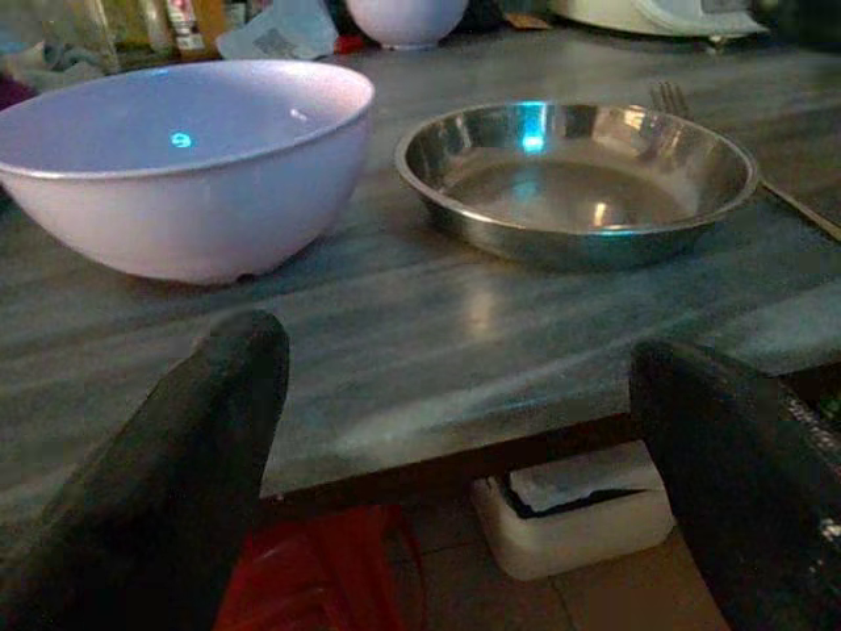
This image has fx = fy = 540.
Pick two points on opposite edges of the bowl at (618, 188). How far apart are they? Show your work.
True size ~ 13.4 cm
Opposite edges: (402, 176), (749, 196)
Apparent size = sqrt((749 - 402)**2 + (196 - 176)**2) = 348 px
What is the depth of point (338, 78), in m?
0.24
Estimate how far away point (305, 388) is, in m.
0.17
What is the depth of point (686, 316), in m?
0.19
